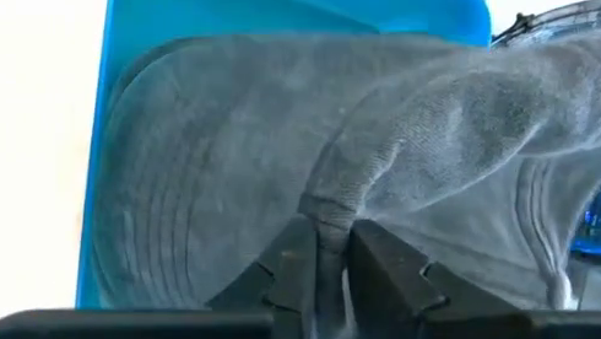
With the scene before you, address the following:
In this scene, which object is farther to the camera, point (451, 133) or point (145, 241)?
point (145, 241)

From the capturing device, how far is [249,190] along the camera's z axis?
0.422 ft

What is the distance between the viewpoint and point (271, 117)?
0.135m

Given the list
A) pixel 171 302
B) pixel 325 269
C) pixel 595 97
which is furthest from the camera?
pixel 171 302

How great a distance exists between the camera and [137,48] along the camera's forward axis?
18.3cm

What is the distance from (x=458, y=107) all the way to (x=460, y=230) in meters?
0.046

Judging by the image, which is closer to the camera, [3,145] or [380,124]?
[380,124]

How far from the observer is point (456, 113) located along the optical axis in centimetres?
10.3

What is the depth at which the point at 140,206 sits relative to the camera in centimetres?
14.2

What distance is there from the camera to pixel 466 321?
0.049 meters

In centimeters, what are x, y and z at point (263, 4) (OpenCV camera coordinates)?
(-2.0, -8.6, 20.6)

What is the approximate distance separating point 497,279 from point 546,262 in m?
0.017

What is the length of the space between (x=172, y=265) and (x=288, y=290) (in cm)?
8.4

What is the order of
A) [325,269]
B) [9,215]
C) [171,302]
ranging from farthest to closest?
[9,215], [171,302], [325,269]

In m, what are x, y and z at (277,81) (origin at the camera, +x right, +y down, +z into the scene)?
(-0.008, -0.031, 0.141)

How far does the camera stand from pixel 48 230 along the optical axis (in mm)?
172

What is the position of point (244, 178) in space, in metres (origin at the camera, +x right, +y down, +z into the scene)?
(-0.018, 0.003, 0.130)

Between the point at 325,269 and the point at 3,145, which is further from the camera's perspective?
the point at 3,145

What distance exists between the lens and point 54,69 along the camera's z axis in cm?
16.6

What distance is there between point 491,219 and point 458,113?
0.046m

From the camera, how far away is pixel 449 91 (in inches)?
4.05

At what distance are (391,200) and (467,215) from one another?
0.131 feet

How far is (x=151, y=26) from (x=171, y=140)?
7.5 centimetres
